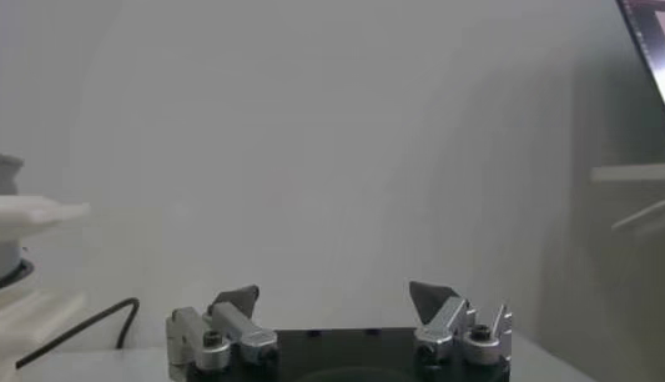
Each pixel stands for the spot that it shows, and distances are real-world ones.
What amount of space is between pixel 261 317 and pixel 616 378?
1.757ft

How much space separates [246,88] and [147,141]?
0.453 feet

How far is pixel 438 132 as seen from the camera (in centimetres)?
55.5

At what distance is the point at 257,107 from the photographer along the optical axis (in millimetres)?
519

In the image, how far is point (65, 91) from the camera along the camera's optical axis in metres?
0.49

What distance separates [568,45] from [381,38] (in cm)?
26.8

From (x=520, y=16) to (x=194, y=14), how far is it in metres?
0.43

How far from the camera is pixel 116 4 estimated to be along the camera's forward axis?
49.1 cm

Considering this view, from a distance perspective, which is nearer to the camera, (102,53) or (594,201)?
(102,53)

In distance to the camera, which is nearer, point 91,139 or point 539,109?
point 91,139

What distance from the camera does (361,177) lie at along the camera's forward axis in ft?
1.78

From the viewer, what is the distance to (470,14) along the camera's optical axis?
55.7 centimetres

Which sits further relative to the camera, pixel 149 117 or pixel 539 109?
pixel 539 109

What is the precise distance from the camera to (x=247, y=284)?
0.52 m

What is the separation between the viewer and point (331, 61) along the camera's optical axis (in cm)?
53.2

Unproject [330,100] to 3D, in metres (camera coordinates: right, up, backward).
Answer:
(-0.004, 0.116, -0.533)

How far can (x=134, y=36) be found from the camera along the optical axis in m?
0.50

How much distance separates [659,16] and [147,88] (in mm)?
649

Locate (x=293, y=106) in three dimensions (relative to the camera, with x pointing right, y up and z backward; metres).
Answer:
(-0.050, 0.107, -0.526)

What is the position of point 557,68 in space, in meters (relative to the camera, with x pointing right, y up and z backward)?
(0.311, 0.170, -0.578)

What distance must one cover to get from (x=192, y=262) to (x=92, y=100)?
9.07 inches
